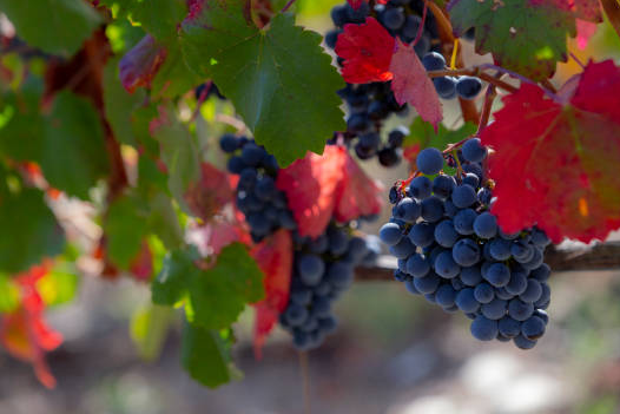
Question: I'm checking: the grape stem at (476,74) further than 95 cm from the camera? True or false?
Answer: false

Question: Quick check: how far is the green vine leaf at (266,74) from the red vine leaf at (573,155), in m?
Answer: 0.159 m

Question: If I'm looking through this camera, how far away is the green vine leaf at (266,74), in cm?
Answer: 49.7 cm

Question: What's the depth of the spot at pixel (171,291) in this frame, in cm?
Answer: 59.2 cm

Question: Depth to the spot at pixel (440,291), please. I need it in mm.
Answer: 489 mm

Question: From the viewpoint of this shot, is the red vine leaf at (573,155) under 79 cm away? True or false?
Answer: true

